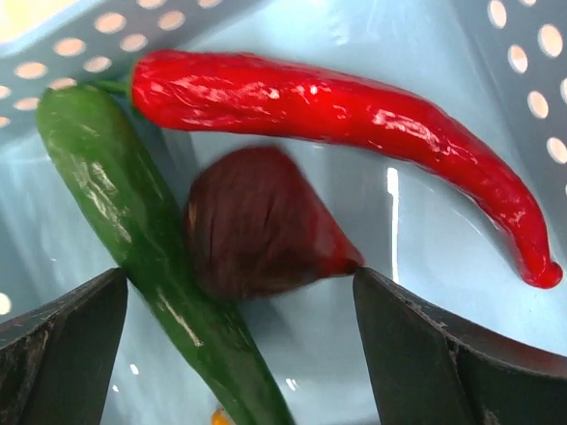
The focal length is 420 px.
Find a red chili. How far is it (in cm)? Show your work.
Position in the image: (238, 93)
Edges: (151, 52), (543, 219)
Apparent size = √((543 − 151)² + (219 − 52)²) = 426 px
Actual size ≈ 13.5 cm
Depth = focal length × actual size / apparent size = 420 × 13.5 / 426 = 13.3 cm
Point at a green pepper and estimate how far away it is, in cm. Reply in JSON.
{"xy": [99, 154], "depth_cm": 13.0}
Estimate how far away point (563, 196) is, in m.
0.123
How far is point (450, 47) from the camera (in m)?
0.140
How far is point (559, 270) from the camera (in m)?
0.138
